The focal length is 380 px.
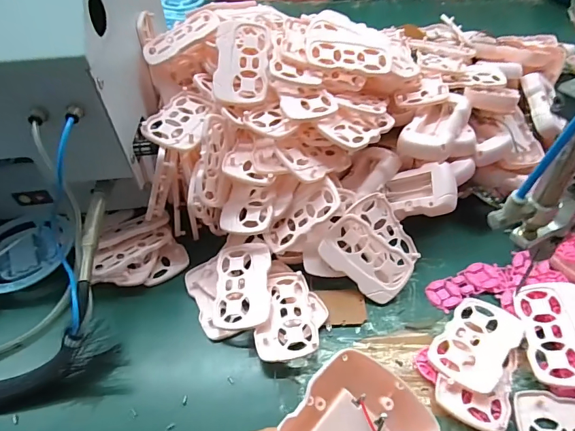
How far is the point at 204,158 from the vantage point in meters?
0.36

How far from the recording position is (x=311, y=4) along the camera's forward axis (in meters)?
0.90

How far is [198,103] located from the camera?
0.41 m

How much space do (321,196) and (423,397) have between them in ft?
0.64

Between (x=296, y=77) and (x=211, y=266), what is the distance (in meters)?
0.21

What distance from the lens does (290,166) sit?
0.36 m

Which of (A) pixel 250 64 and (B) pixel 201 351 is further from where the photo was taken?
(A) pixel 250 64

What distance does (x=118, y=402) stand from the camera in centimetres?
32.3

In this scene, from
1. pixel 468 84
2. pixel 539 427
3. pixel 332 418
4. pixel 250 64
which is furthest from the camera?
pixel 468 84

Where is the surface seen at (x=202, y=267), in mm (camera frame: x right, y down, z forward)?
(-89, 54, 400)

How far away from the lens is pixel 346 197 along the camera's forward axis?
389mm

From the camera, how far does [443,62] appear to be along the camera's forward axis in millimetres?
455

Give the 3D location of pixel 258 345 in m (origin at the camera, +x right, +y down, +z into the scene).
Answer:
(-0.025, 0.112, 0.332)

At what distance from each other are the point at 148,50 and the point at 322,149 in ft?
0.72

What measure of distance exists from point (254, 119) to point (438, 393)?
0.959ft

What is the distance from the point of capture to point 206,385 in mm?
326

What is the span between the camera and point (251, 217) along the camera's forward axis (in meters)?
0.38

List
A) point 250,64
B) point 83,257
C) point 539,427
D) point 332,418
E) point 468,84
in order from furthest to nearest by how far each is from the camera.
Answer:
point 468,84
point 250,64
point 83,257
point 539,427
point 332,418

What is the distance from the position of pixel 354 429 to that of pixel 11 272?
0.41 metres

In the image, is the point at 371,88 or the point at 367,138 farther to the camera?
the point at 371,88

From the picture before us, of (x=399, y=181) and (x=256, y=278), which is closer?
(x=256, y=278)

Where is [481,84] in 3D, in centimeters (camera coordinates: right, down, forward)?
(21.9, -14.8, 43.3)

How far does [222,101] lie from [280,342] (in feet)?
0.78
